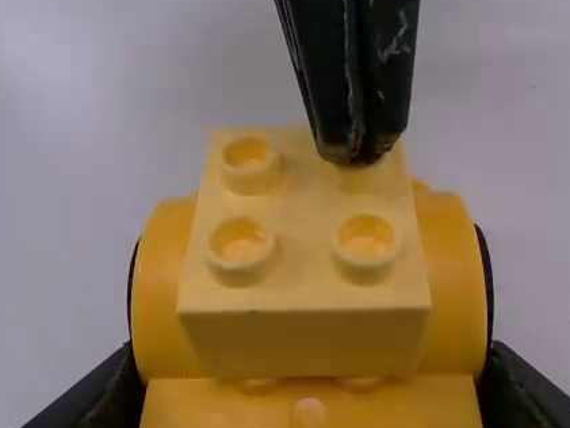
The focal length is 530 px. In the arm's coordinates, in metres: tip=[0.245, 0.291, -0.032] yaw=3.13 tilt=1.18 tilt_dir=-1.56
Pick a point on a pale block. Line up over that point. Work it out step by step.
Pale block: at (305, 324)
Going straight down, the gripper lands at: (314, 375)
Gap right in the image ≈ 0.000 m
Gap up in the image ≈ -0.005 m (as if seen from straight overhead; perspective puts the point's pixel above the landing spot)
Image right, in the arm's axes = (cos(yaw), sin(yaw)) = (cos(3.13), sin(3.13)) = (-1.000, 0.012)
Image up, in the arm's axes = (-sin(yaw), cos(yaw)) = (-0.012, -1.000)
Move = gap right · image right + gap up · image up = 0.000 · (-1.000, 0.012) + (-0.005) · (-0.012, -1.000) = (0.000, 0.005) m
New position = tip + move = (0.245, 0.291) + (0.000, 0.005) = (0.245, 0.296) m
Distance to move = √(0.000² + 0.005²) = 0.005 m
Lined up already (within 0.02 m)? 0.005 < 0.02, so yes
